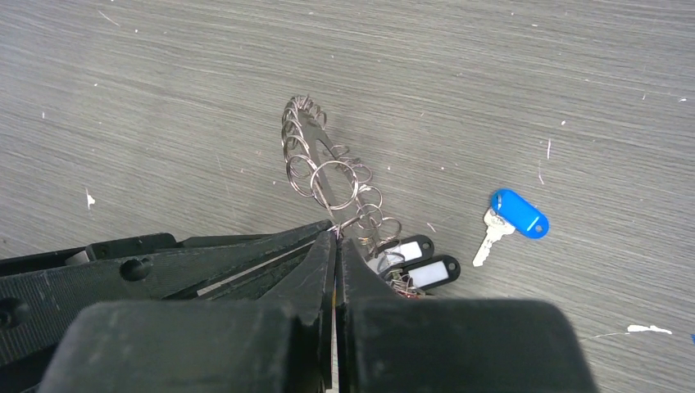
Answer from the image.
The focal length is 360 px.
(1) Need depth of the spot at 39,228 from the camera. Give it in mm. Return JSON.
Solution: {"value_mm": 362}
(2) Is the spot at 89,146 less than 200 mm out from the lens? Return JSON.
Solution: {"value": false}
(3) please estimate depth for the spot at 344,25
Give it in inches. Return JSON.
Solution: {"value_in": 13.3}
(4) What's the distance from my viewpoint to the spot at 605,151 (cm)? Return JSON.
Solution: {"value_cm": 27.7}
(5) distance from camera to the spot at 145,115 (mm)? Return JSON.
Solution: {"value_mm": 362}
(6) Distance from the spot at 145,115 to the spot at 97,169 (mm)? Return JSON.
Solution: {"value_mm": 74}
